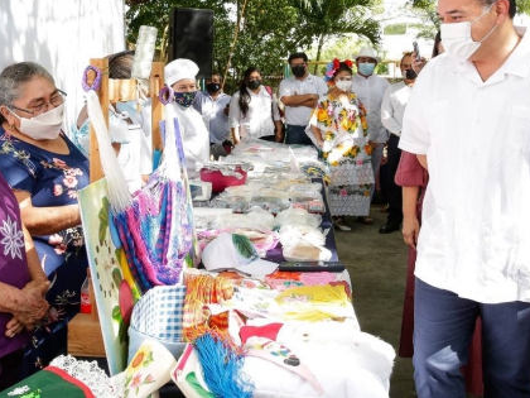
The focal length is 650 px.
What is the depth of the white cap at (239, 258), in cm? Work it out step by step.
Edges: (201, 252), (278, 264)
Actual span: about 29.6 cm
Apparent span = sqrt((278 - 201)^2 + (264 - 252)^2) = 78 px
Depth = focal length * actual span / apparent span = 650 * 29.6 / 78 = 246.7 cm
